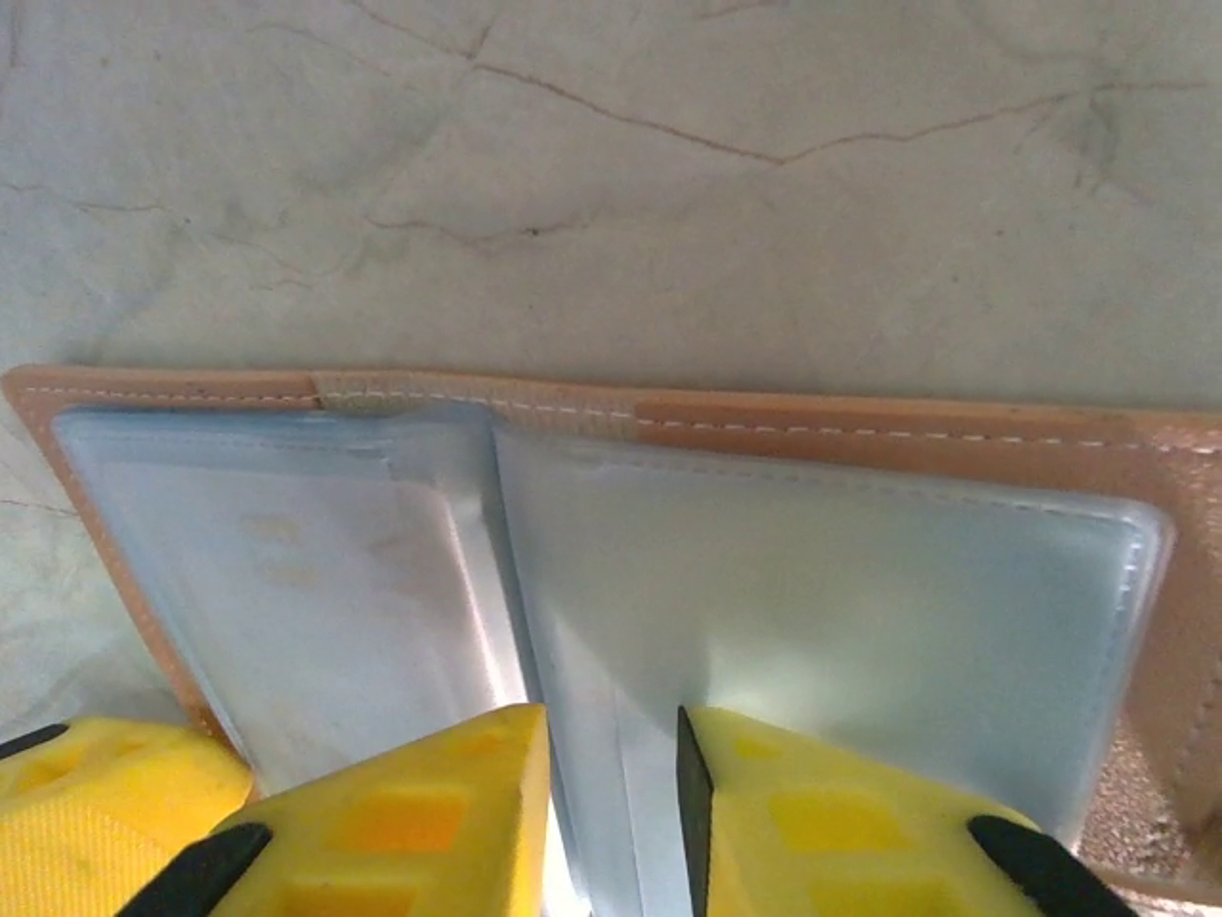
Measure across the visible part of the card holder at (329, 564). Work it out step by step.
Actual span ≈ 12.6 cm
Edges: (154, 611), (1106, 745)
Span in the image = √((1106 − 154)² + (745 − 611)²) = 961 px
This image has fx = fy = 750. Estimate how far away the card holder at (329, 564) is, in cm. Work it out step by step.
Depth = focal length × actual span / span in the image = 750 × 12.6 / 961 = 9.8 cm
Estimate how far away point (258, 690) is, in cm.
11.5
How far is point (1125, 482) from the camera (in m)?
0.065
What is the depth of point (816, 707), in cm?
8.3
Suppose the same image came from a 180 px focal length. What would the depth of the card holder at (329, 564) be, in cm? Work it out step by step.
Depth = focal length × actual span / span in the image = 180 × 12.6 / 961 = 2.4 cm
